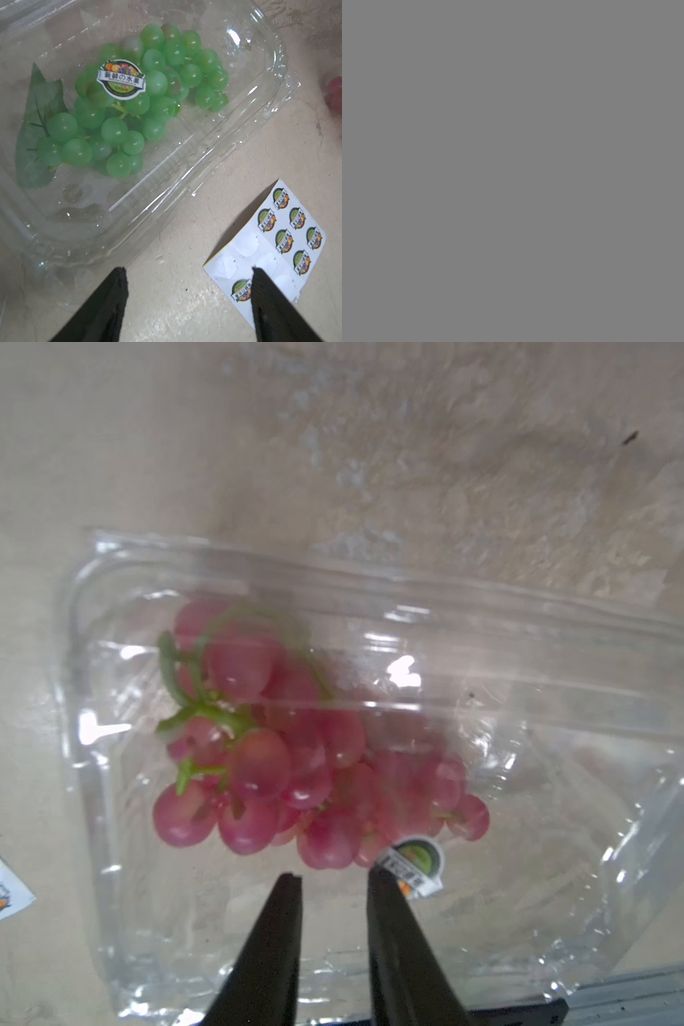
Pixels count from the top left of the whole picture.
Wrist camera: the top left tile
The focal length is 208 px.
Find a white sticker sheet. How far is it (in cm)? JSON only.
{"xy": [272, 238], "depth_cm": 19.9}
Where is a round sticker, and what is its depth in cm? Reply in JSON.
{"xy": [121, 79], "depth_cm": 11.1}
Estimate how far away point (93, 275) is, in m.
0.166
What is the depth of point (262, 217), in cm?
20.0
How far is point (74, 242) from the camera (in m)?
0.168
